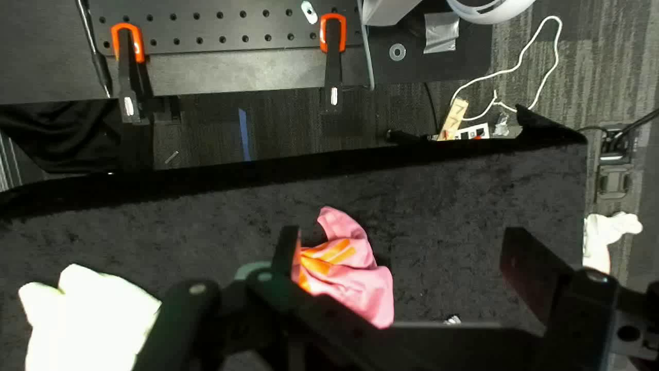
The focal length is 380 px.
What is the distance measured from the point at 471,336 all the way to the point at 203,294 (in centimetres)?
7.1

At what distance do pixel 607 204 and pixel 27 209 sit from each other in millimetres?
1912

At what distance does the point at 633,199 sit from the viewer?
159.2 cm

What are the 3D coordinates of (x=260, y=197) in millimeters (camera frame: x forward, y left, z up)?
(512, 97, -13)

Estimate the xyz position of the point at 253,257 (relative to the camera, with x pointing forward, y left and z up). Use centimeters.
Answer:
(53.2, 11.0, -9.9)

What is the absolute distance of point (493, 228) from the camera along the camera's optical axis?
540mm

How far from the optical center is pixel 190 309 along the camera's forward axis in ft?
0.322

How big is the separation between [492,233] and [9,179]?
1590mm

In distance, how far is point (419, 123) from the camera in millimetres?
1462

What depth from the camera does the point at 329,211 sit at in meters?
0.514

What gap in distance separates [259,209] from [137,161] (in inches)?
45.23

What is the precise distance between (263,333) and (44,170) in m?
1.716

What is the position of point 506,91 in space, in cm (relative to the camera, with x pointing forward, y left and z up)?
(145.7, -67.3, 37.2)

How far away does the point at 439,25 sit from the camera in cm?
44.3

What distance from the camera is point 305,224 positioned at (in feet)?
1.721

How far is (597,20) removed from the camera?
1.393 m

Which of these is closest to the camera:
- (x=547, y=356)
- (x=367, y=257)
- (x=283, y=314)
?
(x=547, y=356)

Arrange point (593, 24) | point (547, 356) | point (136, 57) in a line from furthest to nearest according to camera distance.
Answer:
point (593, 24)
point (136, 57)
point (547, 356)

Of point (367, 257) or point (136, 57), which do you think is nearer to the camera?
point (136, 57)

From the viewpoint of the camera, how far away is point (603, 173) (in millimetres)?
1554

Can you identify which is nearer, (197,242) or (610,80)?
(197,242)

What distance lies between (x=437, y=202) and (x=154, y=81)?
0.396 metres

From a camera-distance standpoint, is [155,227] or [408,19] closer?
[408,19]
